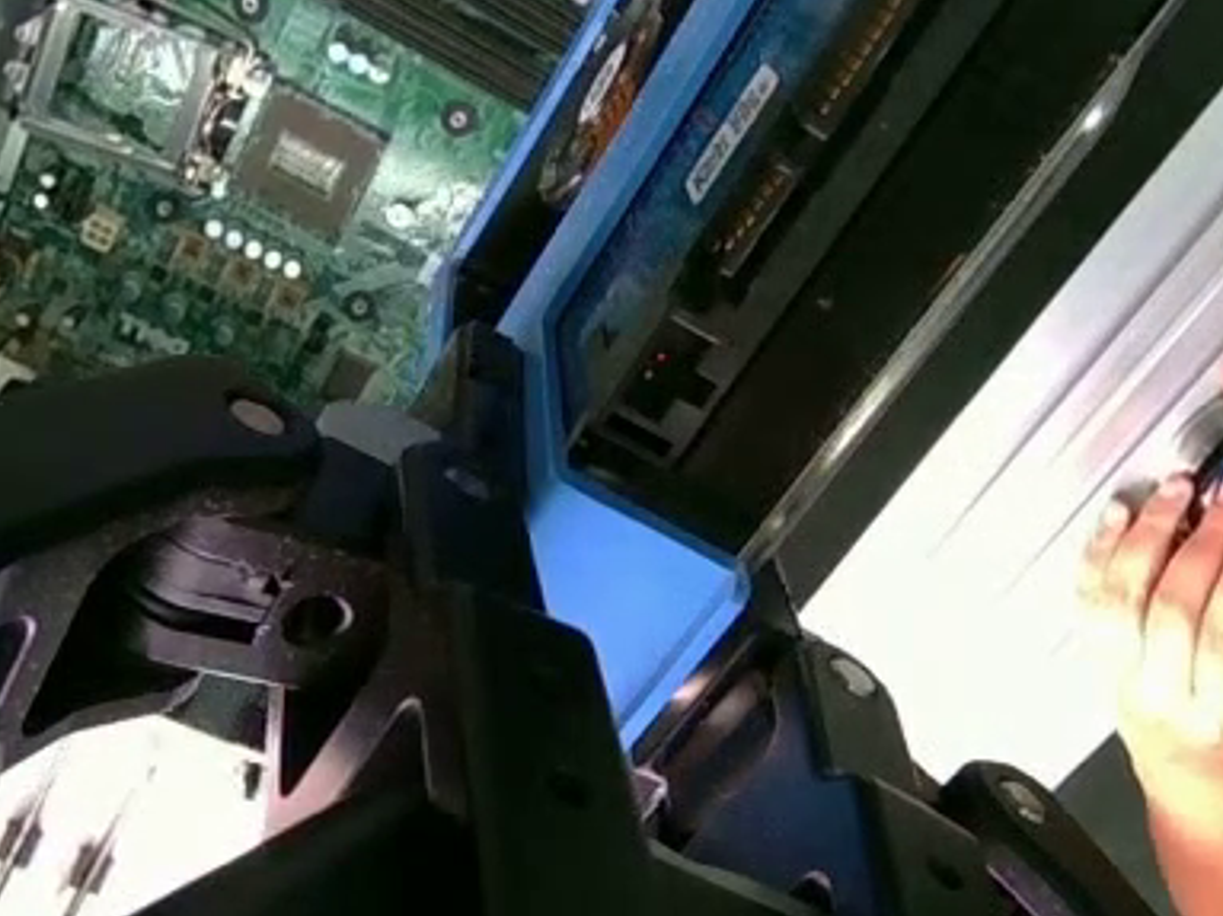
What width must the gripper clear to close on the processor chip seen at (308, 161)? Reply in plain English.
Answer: Close to 4.2 cm.
